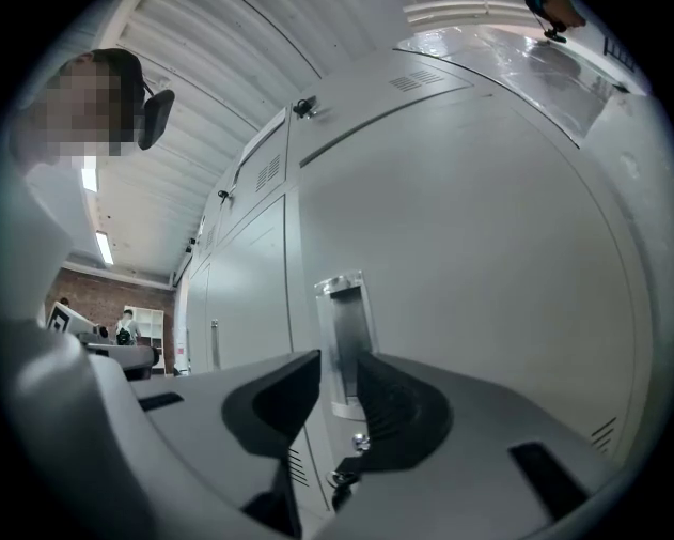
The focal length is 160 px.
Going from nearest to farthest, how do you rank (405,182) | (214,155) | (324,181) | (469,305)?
1. (469,305)
2. (405,182)
3. (324,181)
4. (214,155)

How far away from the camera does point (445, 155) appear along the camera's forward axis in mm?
102

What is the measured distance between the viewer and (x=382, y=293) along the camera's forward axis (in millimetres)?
120

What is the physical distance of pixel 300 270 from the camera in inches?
6.20

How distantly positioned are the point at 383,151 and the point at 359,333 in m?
0.170

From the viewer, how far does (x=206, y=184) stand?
1.508 meters

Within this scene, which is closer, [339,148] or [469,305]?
[469,305]

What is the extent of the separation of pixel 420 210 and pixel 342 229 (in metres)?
0.066

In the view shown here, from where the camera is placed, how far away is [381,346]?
11.3 centimetres

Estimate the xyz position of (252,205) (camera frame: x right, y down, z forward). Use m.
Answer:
(-0.154, -0.117, 0.264)

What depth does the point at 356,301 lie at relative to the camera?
124 millimetres

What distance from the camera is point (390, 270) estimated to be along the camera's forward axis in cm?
12.0

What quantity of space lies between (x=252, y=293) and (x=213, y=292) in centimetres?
17.5

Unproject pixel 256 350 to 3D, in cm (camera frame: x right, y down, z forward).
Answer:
(-9.7, 9.7, 17.2)

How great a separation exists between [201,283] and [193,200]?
222.7cm

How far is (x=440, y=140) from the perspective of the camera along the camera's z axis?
0.106 meters

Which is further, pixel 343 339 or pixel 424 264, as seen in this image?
pixel 343 339

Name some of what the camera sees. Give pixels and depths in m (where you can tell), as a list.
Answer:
- handle (342, 338): 0.122 m
- key (360, 441)
